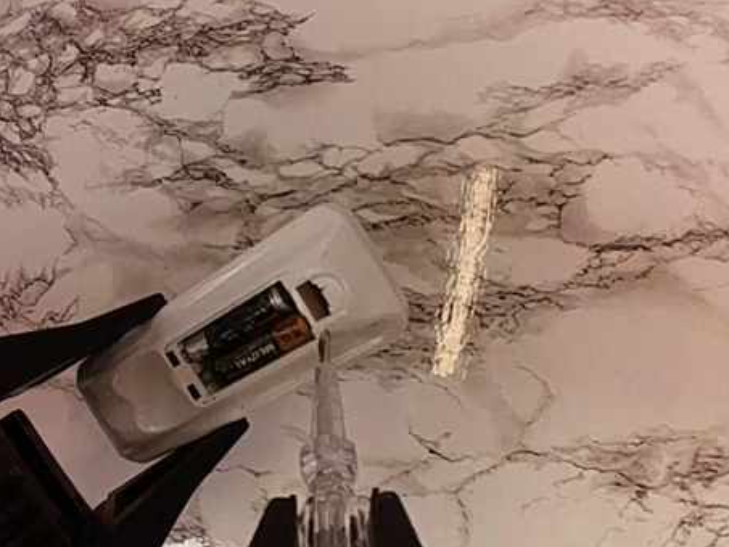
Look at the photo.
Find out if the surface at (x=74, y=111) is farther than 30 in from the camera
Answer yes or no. No
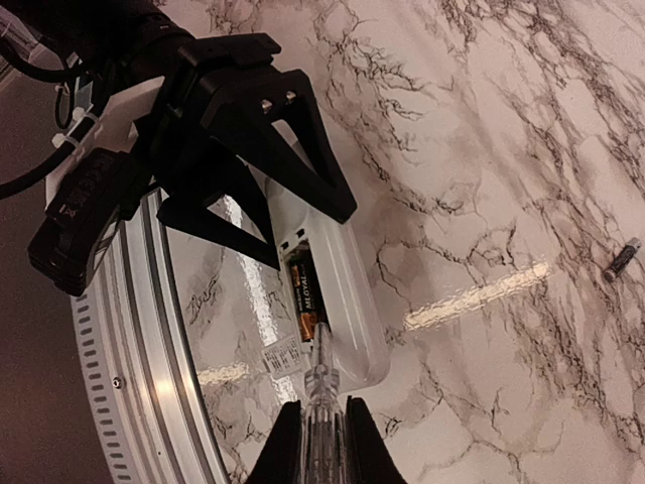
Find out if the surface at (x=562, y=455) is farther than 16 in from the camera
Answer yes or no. No
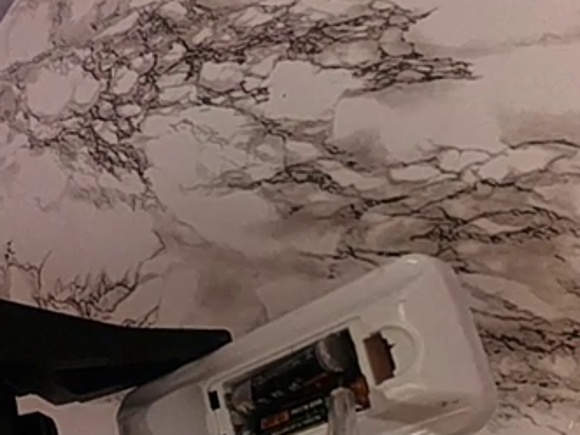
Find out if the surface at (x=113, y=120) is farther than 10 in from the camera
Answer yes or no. Yes
